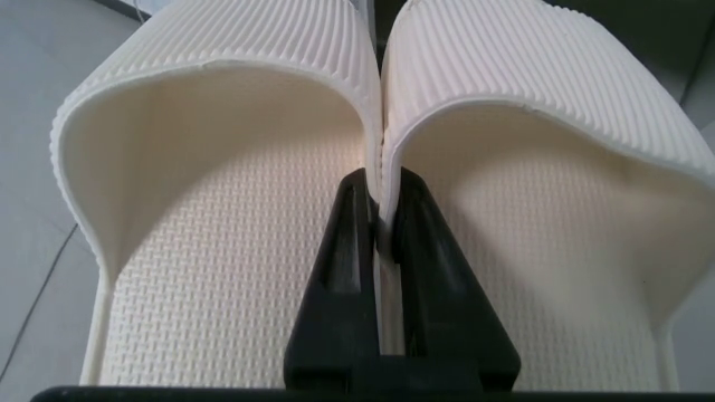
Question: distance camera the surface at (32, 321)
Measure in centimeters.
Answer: 105.6 cm

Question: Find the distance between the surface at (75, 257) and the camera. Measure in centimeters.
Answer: 111.9 cm

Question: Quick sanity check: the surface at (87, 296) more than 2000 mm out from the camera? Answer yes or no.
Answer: No

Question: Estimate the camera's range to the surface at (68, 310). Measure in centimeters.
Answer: 105.5 cm

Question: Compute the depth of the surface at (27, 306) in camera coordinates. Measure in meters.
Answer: 1.076 m

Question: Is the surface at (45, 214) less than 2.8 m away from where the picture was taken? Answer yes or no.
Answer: Yes

